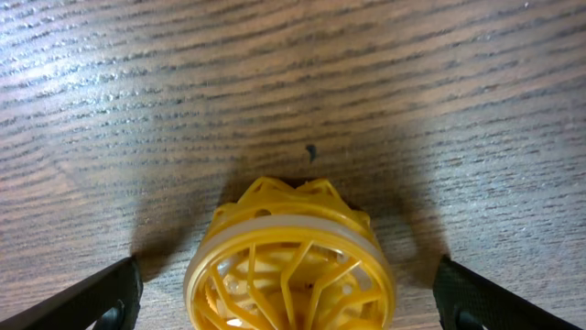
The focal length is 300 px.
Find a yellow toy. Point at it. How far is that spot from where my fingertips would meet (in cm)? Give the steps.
Where the fingertips would meet: at (289, 273), depth ≈ 9.5 cm
Yellow toy: at (289, 270), depth ≈ 6.2 cm
Ahead = object depth - fingertip depth = 6.2 - 9.5 = -3.3 cm
Right of the fingertips ≈ 0.0 cm
Down from the fingertips ≈ -1.3 cm
Total distance = √(ahead² + right² + down²) = √((-3.3)² + 0.0² + (-1.3)²) = 3.5 cm
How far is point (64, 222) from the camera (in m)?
0.090
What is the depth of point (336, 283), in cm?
6.6
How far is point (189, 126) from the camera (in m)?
0.077
